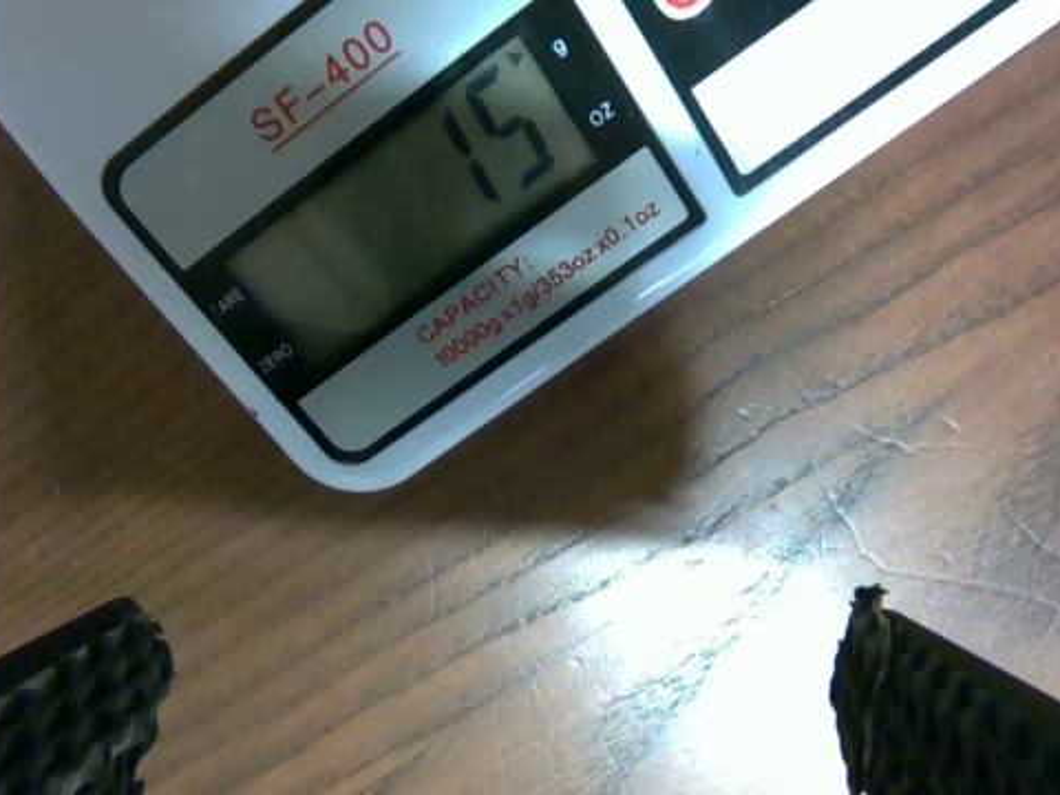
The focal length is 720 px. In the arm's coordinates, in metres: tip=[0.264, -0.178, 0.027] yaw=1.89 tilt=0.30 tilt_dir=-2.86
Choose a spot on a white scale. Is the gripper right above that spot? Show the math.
White scale: pixel (400, 186)
Going straight down, the gripper lands at: (498, 549)
Gap right in the image: about -0.014 m
Gap up in the image: about 0.063 m
Image right, in the arm's axes = (cos(yaw), sin(yaw)) = (cos(1.89), sin(1.89)) = (-0.314, 0.949)
Image up, in the arm's axes = (-sin(yaw), cos(yaw)) = (-0.949, -0.314)
Move = gap right * image right + gap up * image up = -0.014 * (-0.314, 0.949) + 0.063 * (-0.949, -0.314) = (-0.055, -0.033) m
Goal = tip + move = (0.264, -0.178) + (-0.055, -0.033) = (0.209, -0.211) m
Length of the move = sqrt((-0.055)^2 + (-0.033)^2) = 0.064 m
Lined up (within 0.02 m)? 0.064 >= 0.02, so no
